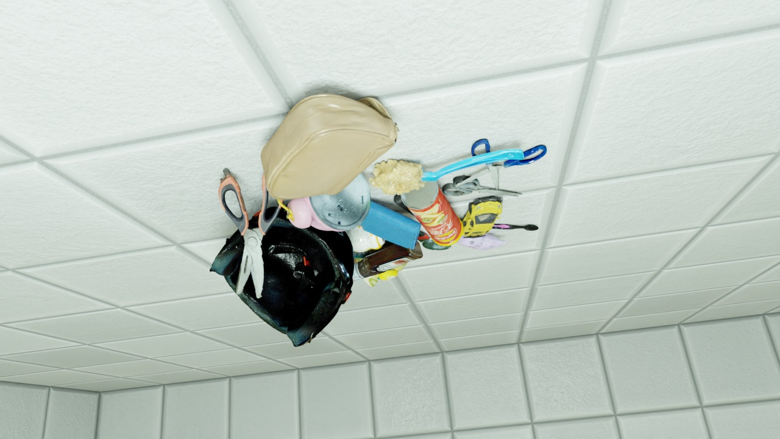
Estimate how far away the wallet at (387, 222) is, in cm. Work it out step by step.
Edge pixels: (366, 216), (417, 240)
True span across the view ≈ 10.9 cm
Apparent span = sqrt((417 - 366)^2 + (240 - 216)^2) = 56 px
Focal length ≈ 560 px
Depth = focal length * true span / apparent span = 560 * 10.9 / 56 = 109.0 cm
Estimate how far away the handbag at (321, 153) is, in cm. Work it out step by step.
Edge pixels: (269, 193), (377, 100)
True span across the view ≈ 19.9 cm
Apparent span = sqrt((377 - 269)^2 + (193 - 100)^2) = 143 px
Depth = focal length * true span / apparent span = 560 * 19.9 / 143 = 77.9 cm
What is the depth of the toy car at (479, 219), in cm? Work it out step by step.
Edge pixels: (481, 197), (481, 236)
True span across the view ≈ 8.0 cm
Apparent span = 236 - 197 = 39 px
Depth = focal length * true span / apparent span = 560 * 8.0 / 39 = 114.9 cm
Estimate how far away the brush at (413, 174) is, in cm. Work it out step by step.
Edge pixels: (373, 171), (522, 157)
True span across the view ≈ 24.6 cm
Apparent span = sqrt((522 - 373)^2 + (171 - 157)^2) = 150 px
Depth = focal length * true span / apparent span = 560 * 24.6 / 150 = 91.8 cm
